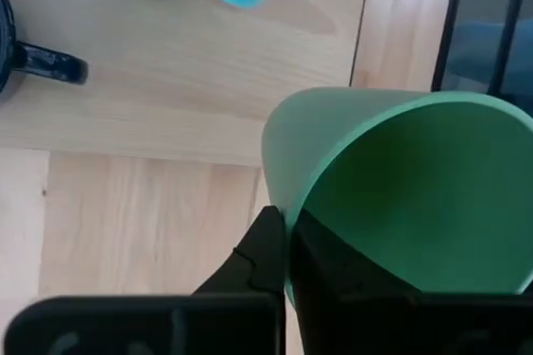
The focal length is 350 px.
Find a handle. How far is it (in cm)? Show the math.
Pixel: (38, 60)
Opposite edges: (47, 77), (54, 51)
Size in pixels = √((54 - 47)² + (77 - 51)²) = 27 px
Physical size ≈ 1.4 cm
Depth = focal length × physical size / size in pixels = 350 × 1.4 / 27 = 18.1 cm
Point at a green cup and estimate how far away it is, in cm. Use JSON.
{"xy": [423, 172], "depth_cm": 14.9}
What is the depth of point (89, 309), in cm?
3.5
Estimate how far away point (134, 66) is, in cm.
25.6
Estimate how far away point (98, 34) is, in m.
0.242
